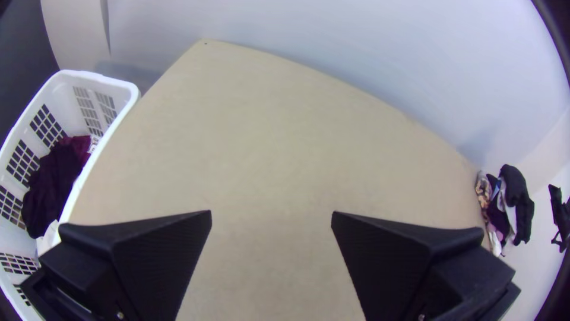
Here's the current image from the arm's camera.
[request] in the picture how much farther away point (294, 72) is than point (139, 192)
[reply] Taking point (139, 192) as the reference, point (294, 72) is farther away by 197 millimetres.
[request] in the picture how much farther away point (304, 30) is than the white basket at (127, 89)
[reply] Taking the white basket at (127, 89) as the reference, point (304, 30) is farther away by 77 millimetres.
[request] is point (418, 207) further away than 200 millimetres from cam
(Y/N)
[reply] Y.
[request] Estimate the true distance between the white basket at (127, 89) and point (304, 30).
[reply] Measured in 3D, the distance from the white basket at (127, 89) to point (304, 30) is 400 millimetres.
